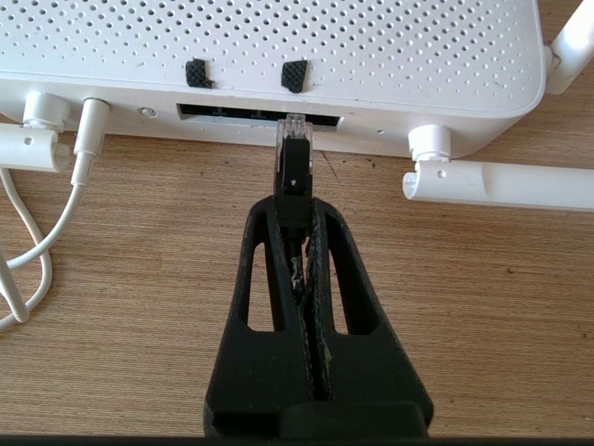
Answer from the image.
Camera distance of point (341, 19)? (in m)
about 0.148 m
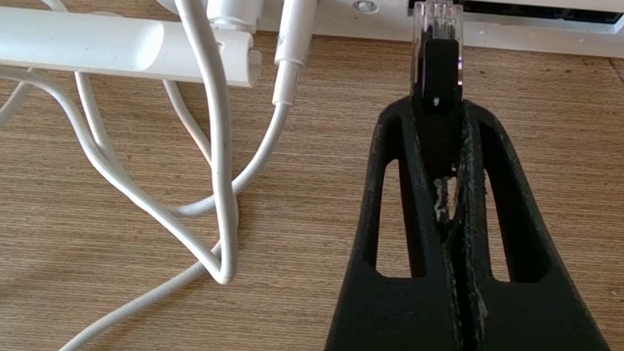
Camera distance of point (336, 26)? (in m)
about 0.164 m
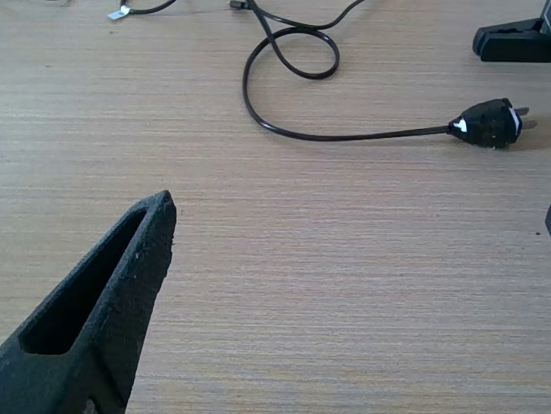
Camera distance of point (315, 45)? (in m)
about 0.401 m
